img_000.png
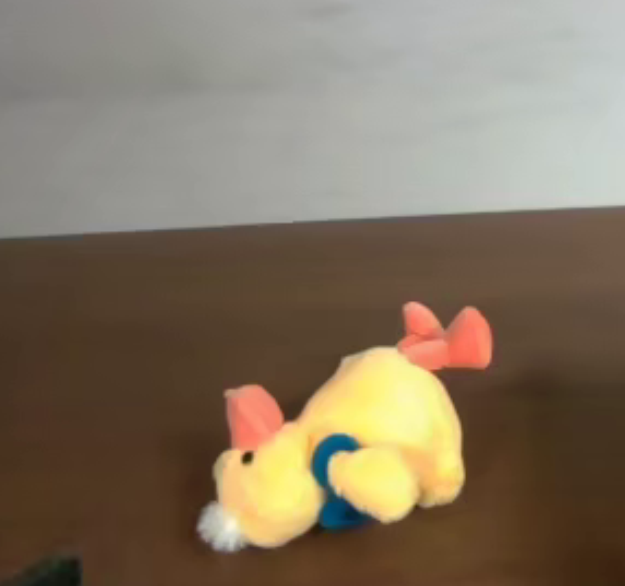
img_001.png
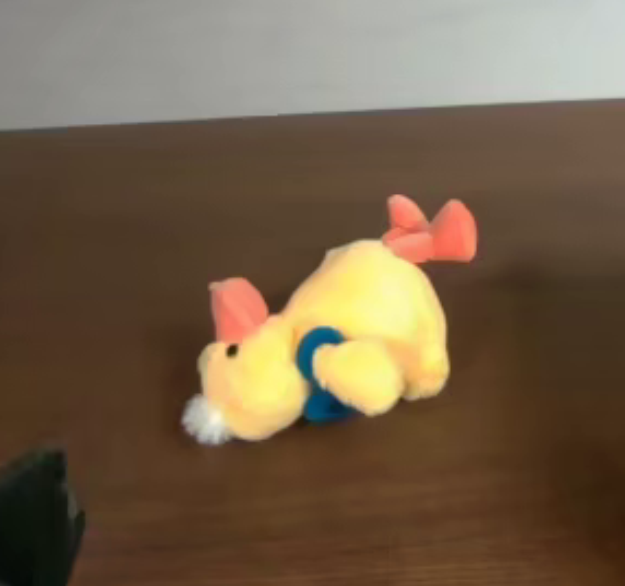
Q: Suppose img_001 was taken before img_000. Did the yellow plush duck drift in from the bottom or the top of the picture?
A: The top.
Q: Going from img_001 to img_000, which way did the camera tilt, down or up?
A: Up.
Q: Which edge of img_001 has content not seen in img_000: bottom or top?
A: Bottom.
